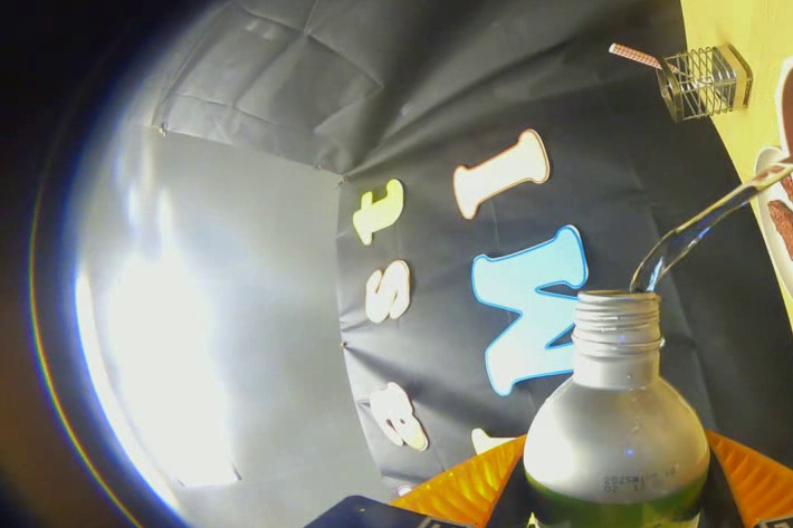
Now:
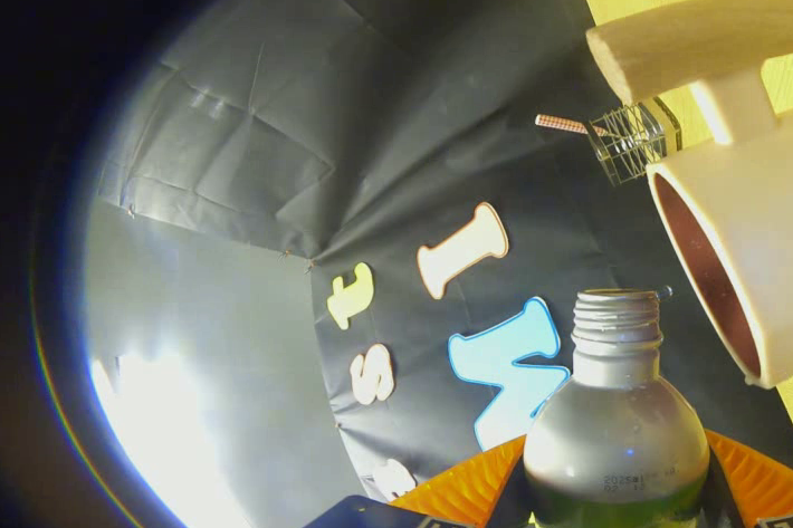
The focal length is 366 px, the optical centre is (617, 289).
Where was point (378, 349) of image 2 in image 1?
[398, 266]
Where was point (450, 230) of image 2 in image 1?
[491, 153]
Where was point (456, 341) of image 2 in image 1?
[481, 262]
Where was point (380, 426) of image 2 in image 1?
[387, 347]
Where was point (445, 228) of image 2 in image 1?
[486, 150]
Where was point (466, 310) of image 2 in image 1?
[496, 232]
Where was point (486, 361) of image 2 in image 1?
[509, 285]
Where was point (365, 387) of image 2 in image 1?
[379, 304]
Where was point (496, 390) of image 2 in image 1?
[514, 316]
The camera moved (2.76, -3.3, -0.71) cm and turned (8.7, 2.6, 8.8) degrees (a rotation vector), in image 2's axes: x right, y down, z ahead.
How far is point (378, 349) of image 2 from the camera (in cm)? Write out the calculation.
Same point in image 1: (398, 266)
Lens distortion: too large to triangulate
Depth: about 86.9 cm
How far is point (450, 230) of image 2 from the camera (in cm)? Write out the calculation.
Same point in image 1: (491, 153)
Lens distortion: too large to triangulate
Depth: about 85.1 cm
